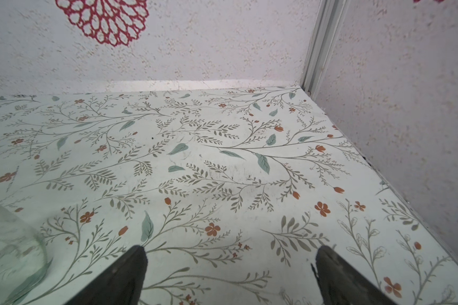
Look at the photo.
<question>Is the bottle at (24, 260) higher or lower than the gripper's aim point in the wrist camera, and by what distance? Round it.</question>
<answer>Roughly 7 cm down.</answer>
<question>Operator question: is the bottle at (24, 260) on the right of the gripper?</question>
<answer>no</answer>
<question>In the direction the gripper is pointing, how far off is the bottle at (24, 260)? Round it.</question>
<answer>Something like 4 cm.</answer>
